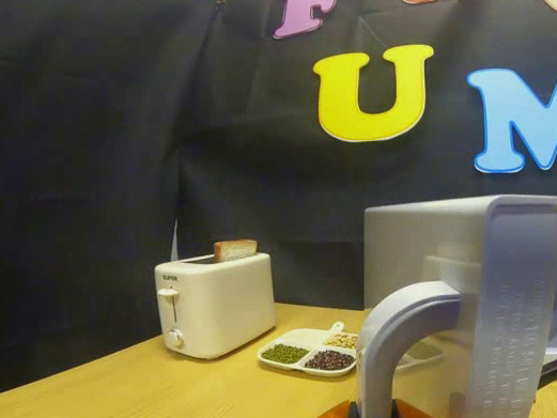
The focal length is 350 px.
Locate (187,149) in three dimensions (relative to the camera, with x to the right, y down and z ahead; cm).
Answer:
(-29.0, -21.8, 106.7)

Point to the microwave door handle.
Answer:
(393, 347)

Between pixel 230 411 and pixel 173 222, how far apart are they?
0.769m

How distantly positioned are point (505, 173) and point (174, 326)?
28.73 inches

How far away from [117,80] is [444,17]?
900 millimetres

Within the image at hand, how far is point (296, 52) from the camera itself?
3.150ft

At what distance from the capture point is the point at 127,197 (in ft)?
3.015

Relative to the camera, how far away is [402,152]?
764 mm

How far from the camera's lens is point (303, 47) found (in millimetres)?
953

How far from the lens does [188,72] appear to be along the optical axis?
1.080 meters

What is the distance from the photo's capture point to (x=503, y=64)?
645mm

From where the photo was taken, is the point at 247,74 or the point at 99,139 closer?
the point at 99,139

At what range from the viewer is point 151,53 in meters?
0.953

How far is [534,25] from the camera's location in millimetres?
601

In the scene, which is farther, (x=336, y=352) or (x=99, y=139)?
(x=99, y=139)

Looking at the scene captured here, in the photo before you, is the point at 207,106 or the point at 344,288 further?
the point at 207,106

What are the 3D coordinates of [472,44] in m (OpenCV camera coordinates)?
(0.432, -0.502, 0.693)

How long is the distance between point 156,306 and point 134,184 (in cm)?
40.0
